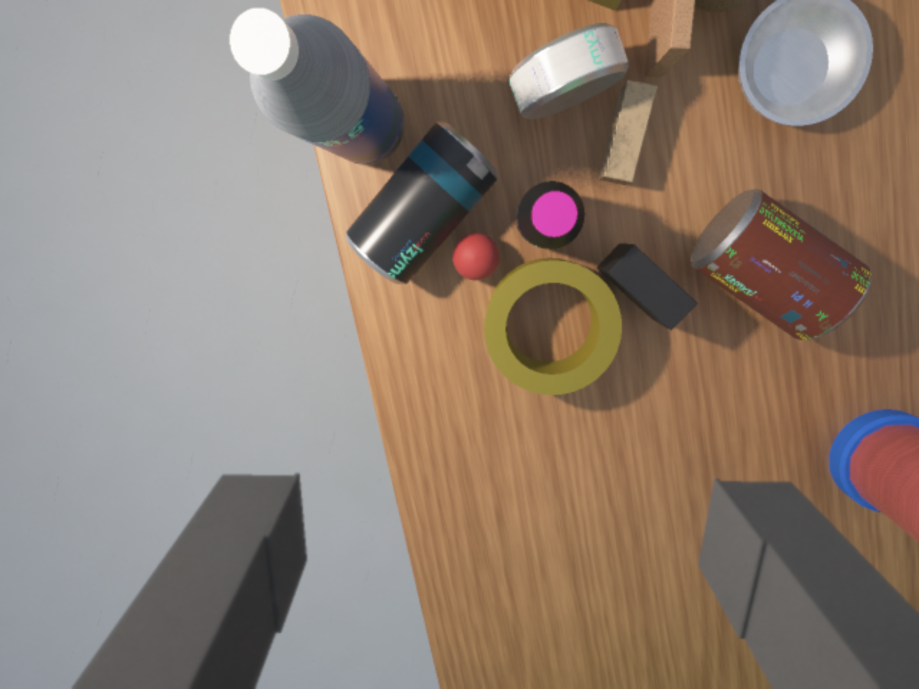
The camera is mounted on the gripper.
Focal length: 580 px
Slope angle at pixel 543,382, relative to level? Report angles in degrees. Around 1 deg
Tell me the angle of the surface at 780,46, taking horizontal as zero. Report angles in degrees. Around 0 deg
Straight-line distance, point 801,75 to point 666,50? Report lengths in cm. Around 14 cm
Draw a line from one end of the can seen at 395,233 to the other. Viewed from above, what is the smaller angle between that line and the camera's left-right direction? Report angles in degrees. Around 48 deg
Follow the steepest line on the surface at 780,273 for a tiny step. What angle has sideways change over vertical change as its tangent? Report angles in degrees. Around 74 deg
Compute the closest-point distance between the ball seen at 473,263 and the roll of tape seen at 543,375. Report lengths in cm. Around 1 cm
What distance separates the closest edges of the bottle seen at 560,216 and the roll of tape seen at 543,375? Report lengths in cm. Around 1 cm
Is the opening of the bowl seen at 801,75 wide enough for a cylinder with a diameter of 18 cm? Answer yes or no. No
